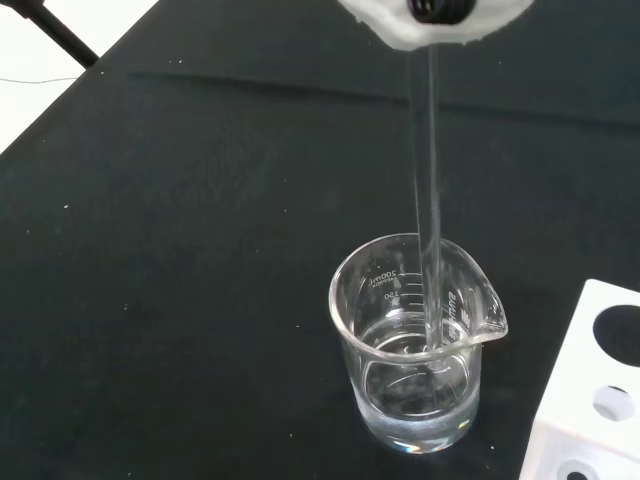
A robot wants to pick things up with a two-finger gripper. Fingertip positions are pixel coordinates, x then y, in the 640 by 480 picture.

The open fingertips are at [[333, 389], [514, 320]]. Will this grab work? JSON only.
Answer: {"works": true}

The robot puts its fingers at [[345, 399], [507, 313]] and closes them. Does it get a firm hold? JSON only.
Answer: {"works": true}

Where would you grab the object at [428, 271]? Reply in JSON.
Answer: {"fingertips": [[319, 334], [515, 322]]}

